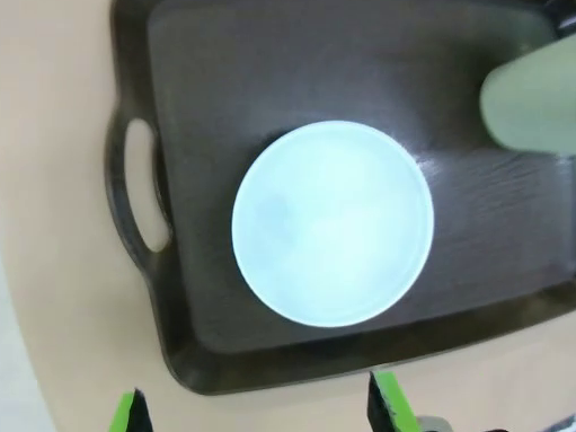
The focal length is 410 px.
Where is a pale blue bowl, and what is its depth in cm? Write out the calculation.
Pixel: (331, 230)
Opposite edges: (333, 121), (333, 326)
Span in the image = 326 − 121 = 205 px
Real span ≈ 13.6 cm
Depth = focal length × real span / span in the image = 410 × 13.6 / 205 = 27.2 cm
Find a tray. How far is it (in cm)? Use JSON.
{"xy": [233, 55], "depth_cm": 24.7}
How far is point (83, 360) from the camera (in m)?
0.270
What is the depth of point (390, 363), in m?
0.292
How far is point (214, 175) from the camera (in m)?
0.260
